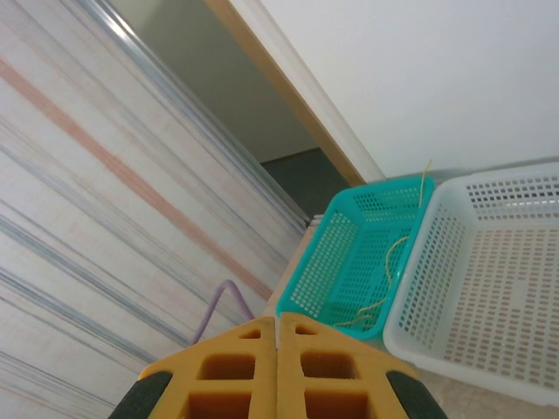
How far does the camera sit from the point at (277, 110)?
Roughly 3074 mm.
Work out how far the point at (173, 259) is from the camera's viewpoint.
Roughly 838 mm.
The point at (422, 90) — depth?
Roughly 625 mm.
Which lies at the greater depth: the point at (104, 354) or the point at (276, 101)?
The point at (276, 101).
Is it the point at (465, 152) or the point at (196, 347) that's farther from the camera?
The point at (465, 152).
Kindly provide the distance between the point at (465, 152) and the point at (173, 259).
Roughly 690 mm.
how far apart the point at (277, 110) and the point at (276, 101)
Roughly 110 mm.
